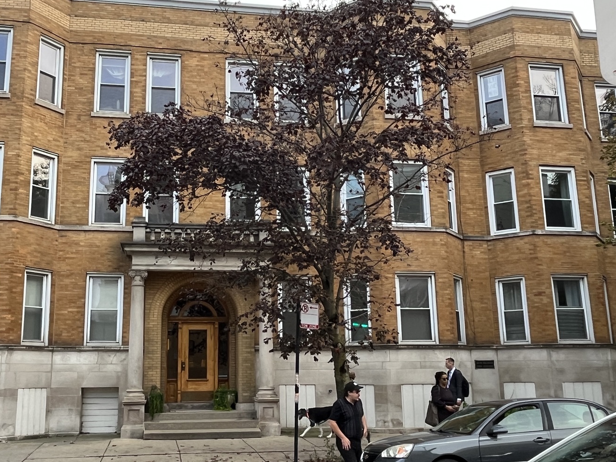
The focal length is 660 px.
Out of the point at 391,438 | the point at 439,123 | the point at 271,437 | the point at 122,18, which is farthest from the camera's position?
the point at 122,18

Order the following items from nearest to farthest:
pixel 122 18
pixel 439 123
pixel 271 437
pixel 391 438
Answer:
pixel 391 438
pixel 439 123
pixel 271 437
pixel 122 18

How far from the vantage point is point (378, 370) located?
18.2 m

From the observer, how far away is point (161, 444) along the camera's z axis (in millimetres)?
15003

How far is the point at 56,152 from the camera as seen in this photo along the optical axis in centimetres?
1802

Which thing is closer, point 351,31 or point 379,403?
point 351,31

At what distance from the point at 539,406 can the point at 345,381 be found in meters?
3.42

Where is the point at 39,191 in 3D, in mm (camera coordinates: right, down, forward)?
(-7298, -1067, 17558)

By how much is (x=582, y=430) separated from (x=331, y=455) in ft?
30.6

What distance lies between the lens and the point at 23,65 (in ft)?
57.0

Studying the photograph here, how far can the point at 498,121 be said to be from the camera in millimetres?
20692

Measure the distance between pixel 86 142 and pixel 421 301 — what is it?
34.5 ft

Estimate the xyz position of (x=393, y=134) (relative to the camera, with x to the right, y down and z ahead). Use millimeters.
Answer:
(1517, -1715, 11956)

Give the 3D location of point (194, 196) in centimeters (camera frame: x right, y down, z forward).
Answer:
(-209, -63, 1215)

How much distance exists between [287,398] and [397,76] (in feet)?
31.0

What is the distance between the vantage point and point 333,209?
1276cm

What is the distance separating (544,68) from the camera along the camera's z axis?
2098 cm

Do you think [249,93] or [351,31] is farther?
[249,93]

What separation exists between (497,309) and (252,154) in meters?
11.8

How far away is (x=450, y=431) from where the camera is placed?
10226 mm

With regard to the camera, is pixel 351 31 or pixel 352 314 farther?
pixel 352 314

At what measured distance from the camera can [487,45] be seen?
21201mm

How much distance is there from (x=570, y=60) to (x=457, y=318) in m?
8.76
